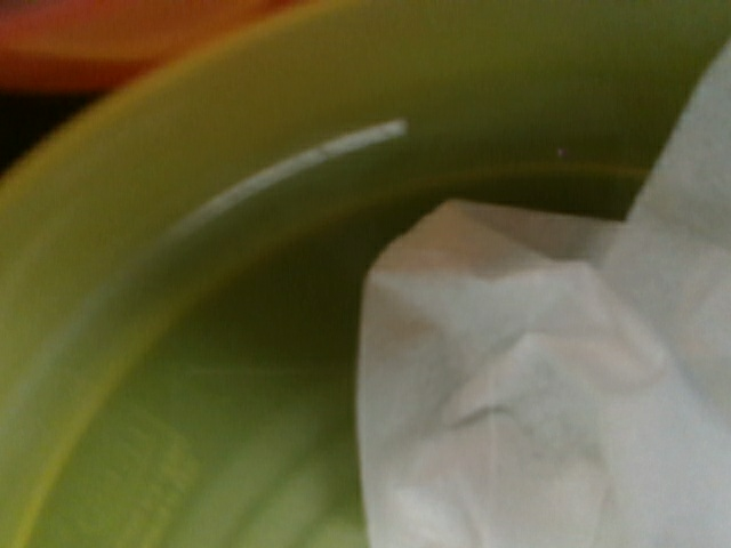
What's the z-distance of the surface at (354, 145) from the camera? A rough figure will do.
About 9 cm
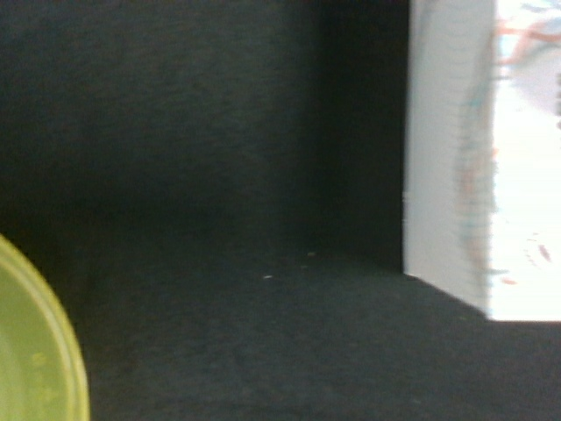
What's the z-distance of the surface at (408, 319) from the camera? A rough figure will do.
About 23 cm
